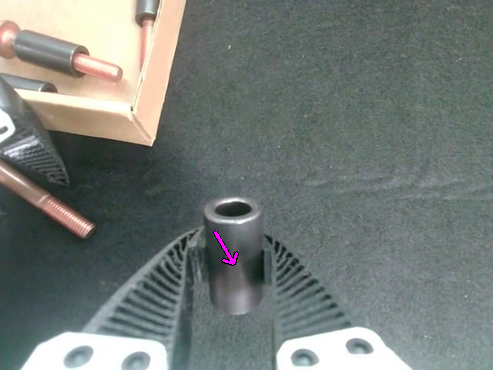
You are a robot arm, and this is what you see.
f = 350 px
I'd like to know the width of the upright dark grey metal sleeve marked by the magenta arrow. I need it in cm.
2.0 centimetres
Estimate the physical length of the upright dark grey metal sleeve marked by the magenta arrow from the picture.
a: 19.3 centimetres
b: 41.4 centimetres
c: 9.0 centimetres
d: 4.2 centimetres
d
